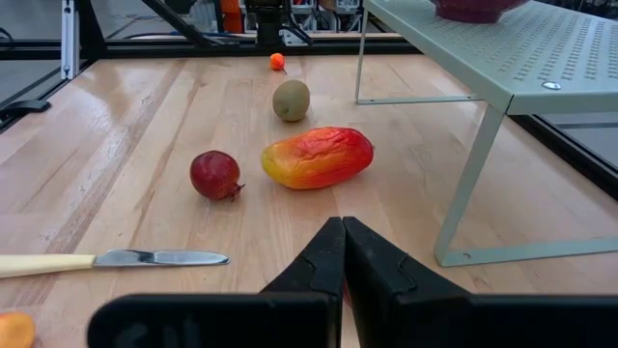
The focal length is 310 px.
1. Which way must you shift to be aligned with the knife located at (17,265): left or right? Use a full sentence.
To grasp the knife located at (17,265), the jaws have to slide left.
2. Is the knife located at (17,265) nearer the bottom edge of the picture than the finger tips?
Yep.
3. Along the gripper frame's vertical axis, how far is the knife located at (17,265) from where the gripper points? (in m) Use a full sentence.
In the end effector's frame, the vertical correction needed to align with the knife located at (17,265) is 0.098 meters down.
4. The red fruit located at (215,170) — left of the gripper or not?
yep
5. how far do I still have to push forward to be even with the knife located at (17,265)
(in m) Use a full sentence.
In the pointing direction, the distance still to close between the jaws and the knife located at (17,265) is 0.108 meters.
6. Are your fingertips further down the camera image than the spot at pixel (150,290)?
Nope.
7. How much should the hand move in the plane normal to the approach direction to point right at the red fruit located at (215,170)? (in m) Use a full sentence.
To line the gripper up with the red fruit located at (215,170) in its own frame, it should move 0.103 meters to the left and 0.047 meters down.
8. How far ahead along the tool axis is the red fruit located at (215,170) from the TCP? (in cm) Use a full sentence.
For the fingertips to be even with the red fruit located at (215,170), the arm must advance 18.7 centimeters.
